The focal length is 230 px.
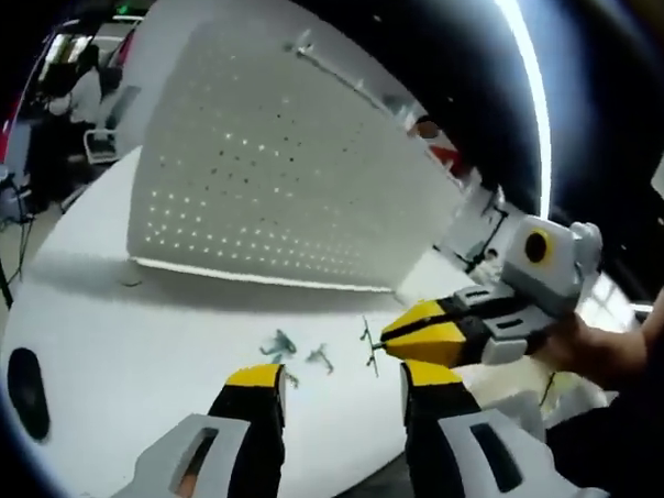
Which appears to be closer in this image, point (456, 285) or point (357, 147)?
point (357, 147)

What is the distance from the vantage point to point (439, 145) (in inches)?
139.75

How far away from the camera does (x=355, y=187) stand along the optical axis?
1.364ft

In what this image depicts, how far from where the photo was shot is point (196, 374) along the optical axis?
0.213 meters

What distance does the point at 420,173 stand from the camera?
468 mm

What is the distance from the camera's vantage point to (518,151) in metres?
2.694

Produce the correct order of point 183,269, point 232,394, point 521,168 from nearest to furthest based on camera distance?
1. point 232,394
2. point 183,269
3. point 521,168

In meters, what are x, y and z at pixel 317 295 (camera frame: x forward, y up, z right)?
(0.496, -0.099, -0.032)

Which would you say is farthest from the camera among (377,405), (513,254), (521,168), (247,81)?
(521,168)

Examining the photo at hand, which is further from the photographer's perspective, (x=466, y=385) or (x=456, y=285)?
(x=456, y=285)

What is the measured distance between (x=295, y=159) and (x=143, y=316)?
0.314 m

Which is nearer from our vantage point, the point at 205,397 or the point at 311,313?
the point at 205,397

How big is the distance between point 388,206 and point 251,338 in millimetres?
368

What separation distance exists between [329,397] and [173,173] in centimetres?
37.6

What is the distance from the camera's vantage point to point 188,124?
8.97 inches

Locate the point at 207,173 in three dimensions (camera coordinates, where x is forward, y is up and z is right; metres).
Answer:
(0.280, 0.106, -0.173)

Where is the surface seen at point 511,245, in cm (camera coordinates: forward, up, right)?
(15.8, 0.4, 15.4)

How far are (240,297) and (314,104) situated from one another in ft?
1.073

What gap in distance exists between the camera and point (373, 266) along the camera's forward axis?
22.94 inches

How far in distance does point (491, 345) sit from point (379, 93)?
3.603 m

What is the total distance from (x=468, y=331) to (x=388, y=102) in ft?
12.142

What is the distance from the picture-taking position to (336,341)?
0.396 metres

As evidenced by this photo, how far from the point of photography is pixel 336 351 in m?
0.372
